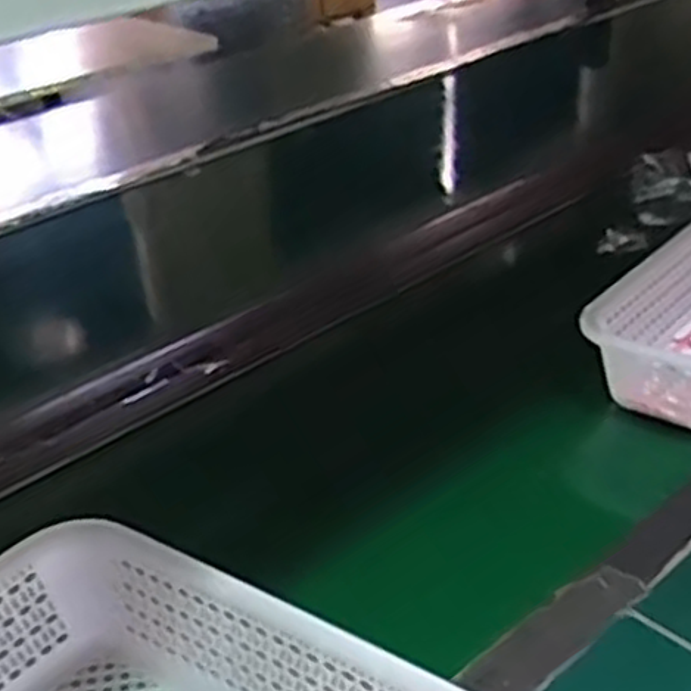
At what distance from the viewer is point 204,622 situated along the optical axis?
0.58 metres

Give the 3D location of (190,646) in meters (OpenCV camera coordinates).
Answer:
(-0.098, 0.190, 0.594)

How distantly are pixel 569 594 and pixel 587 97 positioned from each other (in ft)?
5.98

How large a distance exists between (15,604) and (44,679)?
5.3cm

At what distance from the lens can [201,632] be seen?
0.59 metres

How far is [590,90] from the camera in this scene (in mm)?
2273

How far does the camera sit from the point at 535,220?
48.51 inches

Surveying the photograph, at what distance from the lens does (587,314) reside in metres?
0.84

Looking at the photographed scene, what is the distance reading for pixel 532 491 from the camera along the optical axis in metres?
0.88

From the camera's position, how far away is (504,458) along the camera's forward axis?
0.90 meters

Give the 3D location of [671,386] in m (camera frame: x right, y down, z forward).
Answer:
(0.270, 0.035, 0.798)

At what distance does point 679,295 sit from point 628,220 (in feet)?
0.85

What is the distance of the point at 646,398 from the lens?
82.7 centimetres

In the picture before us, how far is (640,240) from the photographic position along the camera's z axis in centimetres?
113.4

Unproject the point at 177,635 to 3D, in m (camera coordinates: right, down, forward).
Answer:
(-0.107, 0.185, 0.600)
